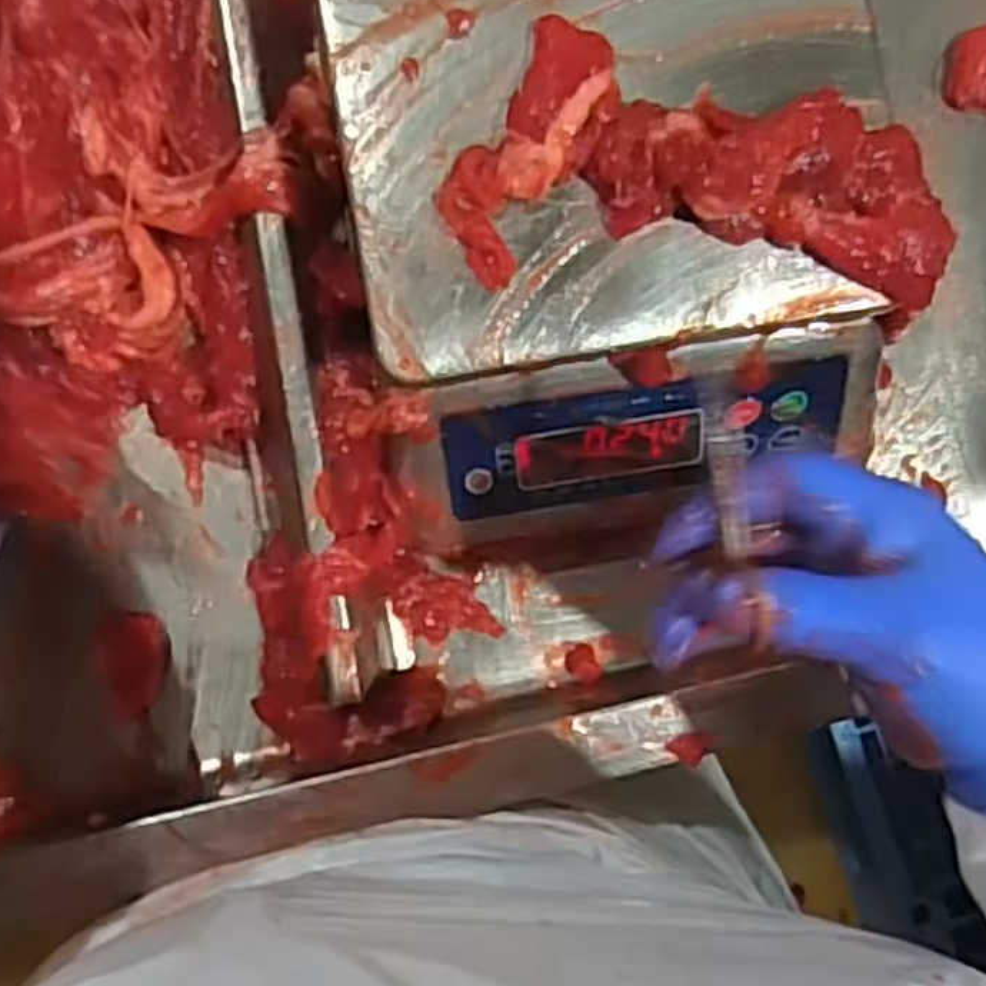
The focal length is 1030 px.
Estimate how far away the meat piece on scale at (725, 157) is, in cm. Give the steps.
Opposite edges: (458, 153), (938, 284)
Physical size ≈ 19.7 cm
Size in pixels = sqrt((938 - 458)^2 + (284 - 153)^2) = 498 px
Depth = focal length * physical size / size in pixels = 1030 * 19.7 / 498 = 40.7 cm
